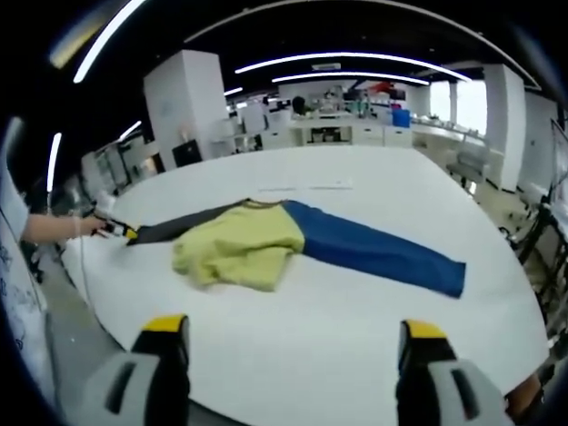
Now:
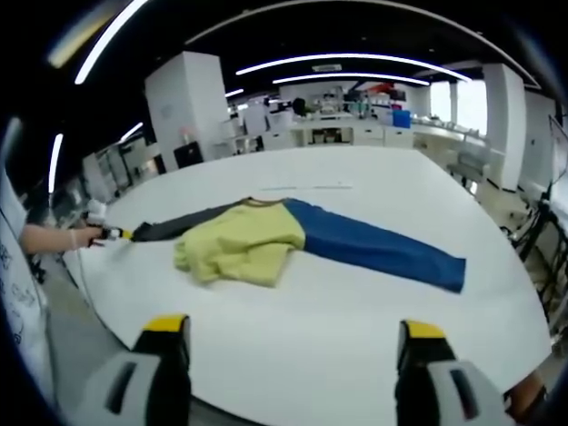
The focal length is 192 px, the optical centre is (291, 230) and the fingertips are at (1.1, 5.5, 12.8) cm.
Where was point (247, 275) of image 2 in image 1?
[246, 278]
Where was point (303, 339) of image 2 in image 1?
[303, 344]
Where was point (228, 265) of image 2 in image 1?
[227, 269]
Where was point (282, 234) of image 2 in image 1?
[281, 238]
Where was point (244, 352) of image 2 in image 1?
[243, 356]
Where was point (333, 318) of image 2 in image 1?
[333, 323]
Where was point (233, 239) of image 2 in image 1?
[231, 242]
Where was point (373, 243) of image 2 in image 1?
[372, 247]
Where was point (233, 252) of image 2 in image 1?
[231, 255]
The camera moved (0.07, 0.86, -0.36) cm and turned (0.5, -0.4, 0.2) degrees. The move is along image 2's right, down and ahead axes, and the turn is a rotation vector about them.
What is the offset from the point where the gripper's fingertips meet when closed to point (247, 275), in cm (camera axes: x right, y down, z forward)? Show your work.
Same point in image 1: (246, 278)
Lens distortion: small
Corrected for the turn = (246, 278) rotated by (-0.5, 0.4, -0.2) degrees = (247, 280)
Shift in y = 280 − 275 = 5 px, too small to triangulate
Depth ≈ 31.8 cm
Right of the camera ≈ -7.5 cm
Down from the camera ≈ 7.6 cm
From the fingertips = (right, down, depth) − fingertips = (-7.5, 7.6, 31.8) − (1.1, 5.5, 12.8) = (-8.6, 2.1, 19.0) cm
Between the fingers? no
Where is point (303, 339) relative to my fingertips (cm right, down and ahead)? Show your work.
Same point in image 1: (303, 344)
Lens distortion: too large to triangulate
Depth ≈ 21.9 cm
Right of the camera ≈ 1.6 cm
Down from the camera ≈ 14.0 cm
From the fingertips = (right, down, depth) − fingertips = (1.6, 14.0, 21.9) − (1.1, 5.5, 12.8) = (0.5, 8.5, 9.1) cm
Between the fingers? no
